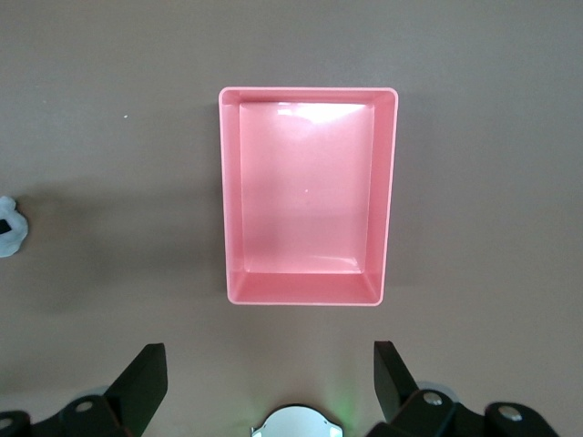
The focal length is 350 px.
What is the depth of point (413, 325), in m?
0.663
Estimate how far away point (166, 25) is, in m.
0.538
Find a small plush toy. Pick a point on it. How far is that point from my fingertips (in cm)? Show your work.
Where the fingertips would meet: at (270, 348), depth ≈ 16.4 cm
Small plush toy: at (13, 223), depth ≈ 60.1 cm
Ahead = object depth - fingertip depth = 60.1 - 16.4 = 43.7 cm
Right of the fingertips ≈ -47.2 cm
Down from the fingertips ≈ -5.4 cm
Distance = sqrt(ahead^2 + right^2 + down^2) = sqrt(43.7^2 + (-47.2)^2 + (-5.4)^2) = 64.5 cm
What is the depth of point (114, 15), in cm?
53.6
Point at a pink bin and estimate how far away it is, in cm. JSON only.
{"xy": [306, 152], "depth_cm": 58.4}
